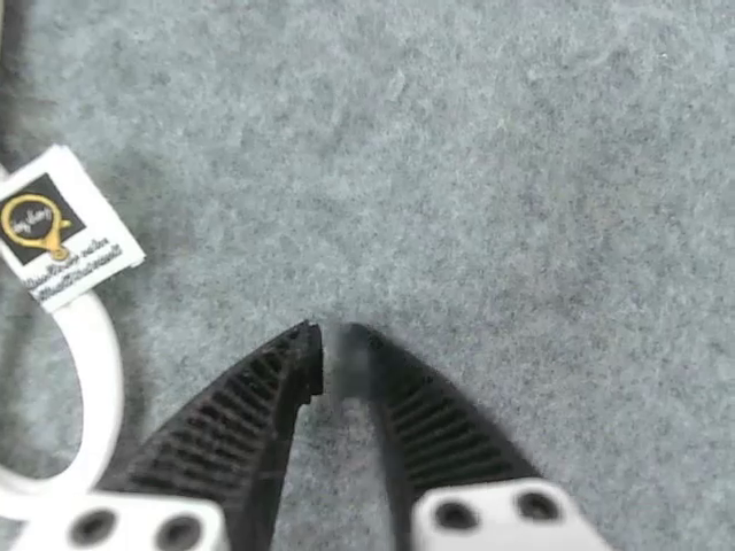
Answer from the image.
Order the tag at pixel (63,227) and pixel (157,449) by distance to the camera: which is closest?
It's pixel (157,449).
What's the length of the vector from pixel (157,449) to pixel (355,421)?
It's about 5.7 cm.
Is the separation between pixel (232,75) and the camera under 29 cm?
yes
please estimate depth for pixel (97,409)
It's roughly 11.6 cm from the lens.
